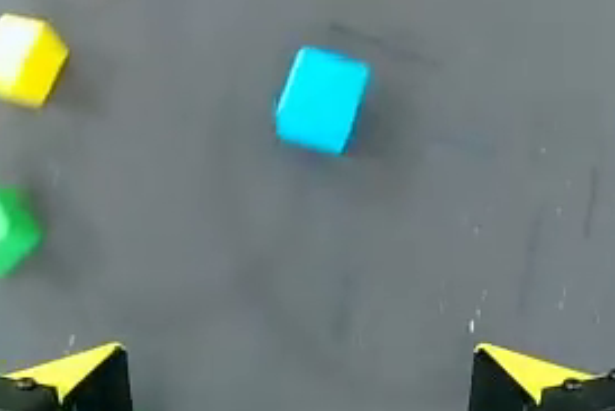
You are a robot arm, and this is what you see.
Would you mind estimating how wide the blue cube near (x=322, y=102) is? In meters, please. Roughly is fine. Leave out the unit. 0.03
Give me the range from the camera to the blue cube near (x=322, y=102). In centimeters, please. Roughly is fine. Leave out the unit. 18
